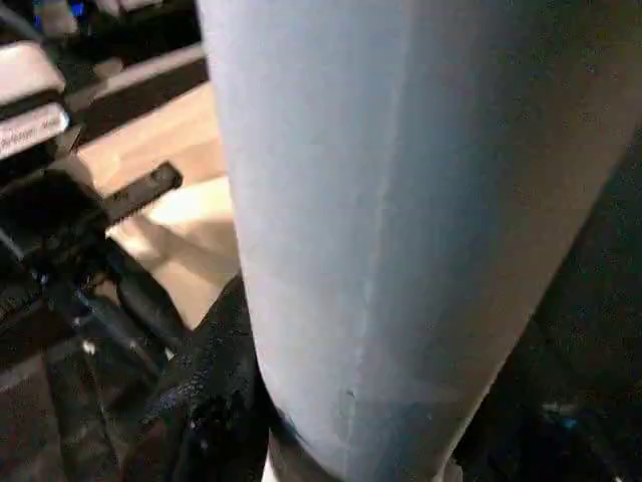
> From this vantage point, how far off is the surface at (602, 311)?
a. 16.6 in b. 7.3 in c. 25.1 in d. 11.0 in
b
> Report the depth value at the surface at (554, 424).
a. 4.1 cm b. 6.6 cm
b
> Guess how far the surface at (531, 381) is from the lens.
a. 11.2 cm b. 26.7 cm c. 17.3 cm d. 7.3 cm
d
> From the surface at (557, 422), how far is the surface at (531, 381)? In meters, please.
0.009 m
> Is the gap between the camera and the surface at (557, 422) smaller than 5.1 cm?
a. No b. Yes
a
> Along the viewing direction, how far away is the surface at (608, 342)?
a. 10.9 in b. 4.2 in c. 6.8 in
c
